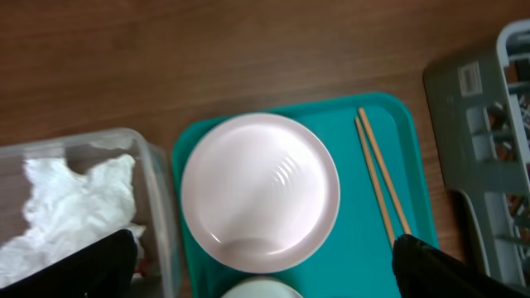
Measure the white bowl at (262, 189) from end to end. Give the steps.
Physical span ≈ 18.9 cm
Edges: (260, 113), (260, 272)
Span in pixels = 272 − 113 = 159 px
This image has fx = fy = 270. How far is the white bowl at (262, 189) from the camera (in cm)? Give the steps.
Distance from the camera = focal length × physical span ÷ span in pixels = 270 × 18.9 ÷ 159 = 32.1 cm
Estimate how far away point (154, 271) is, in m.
0.33
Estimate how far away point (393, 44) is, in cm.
36.4
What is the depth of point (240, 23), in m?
0.35
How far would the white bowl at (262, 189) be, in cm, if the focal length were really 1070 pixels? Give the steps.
Distance from the camera = focal length × physical span ÷ span in pixels = 1070 × 18.9 ÷ 159 = 127.2 cm
